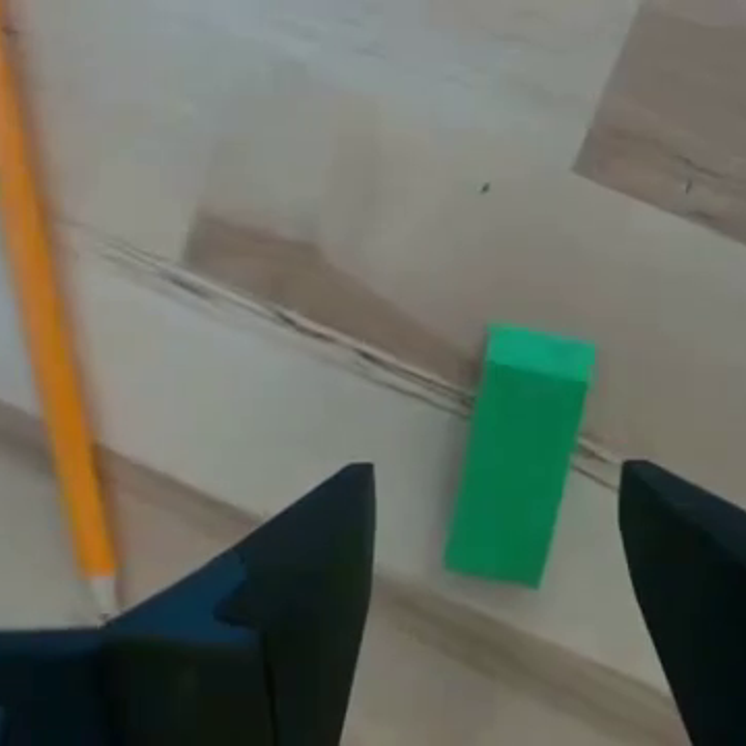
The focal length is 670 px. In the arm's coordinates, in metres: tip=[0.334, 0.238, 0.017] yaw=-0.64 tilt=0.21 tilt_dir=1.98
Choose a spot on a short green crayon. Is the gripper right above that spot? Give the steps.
Short green crayon: pixel (517, 481)
Where the gripper would land: (514, 446)
Gap right in the picture ≈ 0.001 m
Gap up in the picture ≈ -0.008 m
Picture right, in the arm's axes = (cos(yaw), sin(yaw)) = (cos(-0.64), sin(-0.64)) = (0.802, -0.597)
Picture up, in the arm's axes = (-sin(yaw), cos(yaw)) = (0.597, 0.802)
Move = gap right * picture right + gap up * picture up = 0.001 * (0.802, -0.597) + (-0.008) * (0.597, 0.802) = (-0.004, -0.007) m
Target = tip + move = (0.334, 0.238) + (-0.004, -0.007) = (0.330, 0.231) m
Distance to move = sqrt((-0.004)^2 + (-0.007)^2) = 0.008 m
Lined up (within 0.02 m)? 0.008 < 0.02, so yes
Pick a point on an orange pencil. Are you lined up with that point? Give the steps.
Orange pencil: pixel (36, 291)
Where the gripper would land: (514, 446)
Gap right in the picture ≈ -0.096 m
Gap up in the picture ≈ 0.027 m
Picture right, in the arm's axes = (cos(yaw), sin(yaw)) = (cos(-0.64), sin(-0.64)) = (0.802, -0.597)
Picture up, in the arm's axes = (-sin(yaw), cos(yaw)) = (0.597, 0.802)
Move = gap right * picture right + gap up * picture up = -0.096 * (0.802, -0.597) + 0.027 * (0.597, 0.802) = (-0.061, 0.079) m
Target = tip + move = (0.334, 0.238) + (-0.061, 0.079) = (0.273, 0.317) m
Distance to move = sqrt((-0.061)^2 + 0.079^2) = 0.100 m
Lined up (within 0.02 m)? 0.100 >= 0.02, so no
